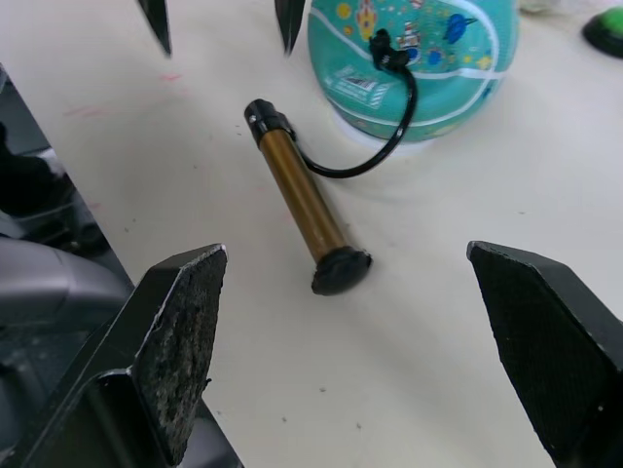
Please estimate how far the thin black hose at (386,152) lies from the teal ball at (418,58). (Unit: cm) Approximately 7.8cm.
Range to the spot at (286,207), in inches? Maybe 12.6in.
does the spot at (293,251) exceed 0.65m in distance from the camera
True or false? false
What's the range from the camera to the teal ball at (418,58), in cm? The camera is 29.0cm from the teal ball at (418,58).
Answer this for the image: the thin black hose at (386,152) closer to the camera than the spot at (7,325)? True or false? true
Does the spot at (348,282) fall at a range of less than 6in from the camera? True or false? false
